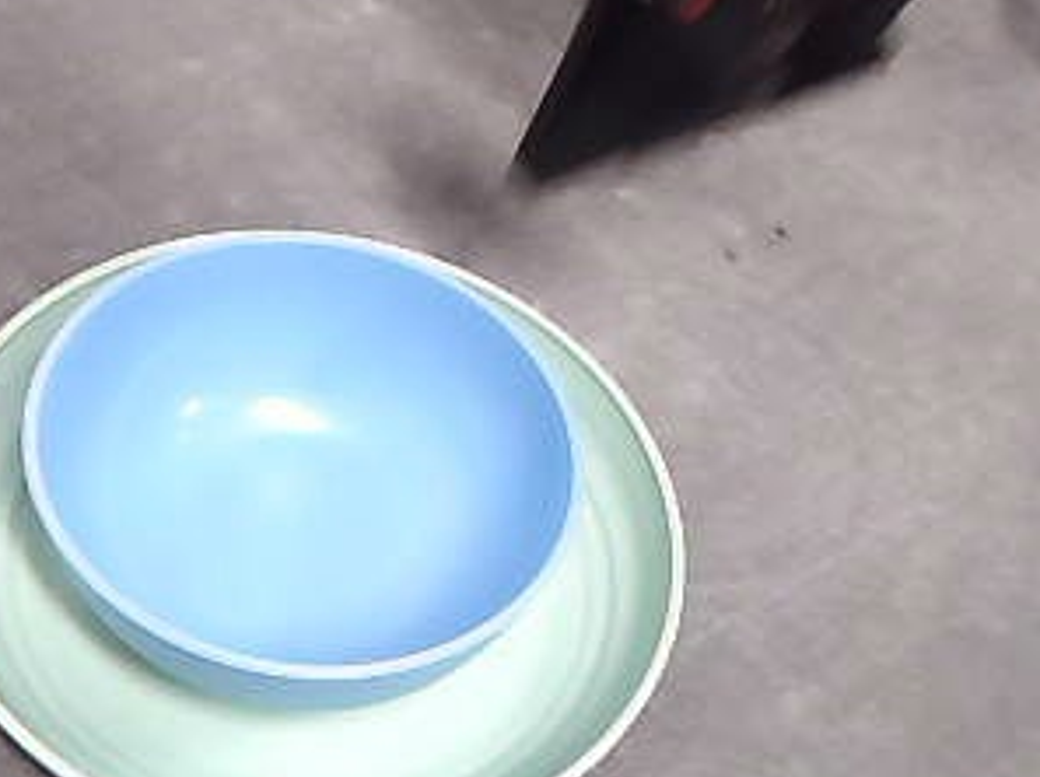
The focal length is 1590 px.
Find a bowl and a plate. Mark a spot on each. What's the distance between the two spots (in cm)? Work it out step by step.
Bowl: pixel (295, 453), depth ~ 44.5 cm
Plate: pixel (428, 768), depth ~ 39.9 cm
Difference in the image plane ~ 9.2 cm
Depth difference = 44.5 - 39.9 = 4.6 cm
Total distance = sqrt(difference in the image plane**2 + depth difference**2) = sqrt(9.2**2 + 4.6**2) = 10.3 cm
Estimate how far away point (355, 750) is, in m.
0.398
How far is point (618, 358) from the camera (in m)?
0.500
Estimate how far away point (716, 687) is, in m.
0.440
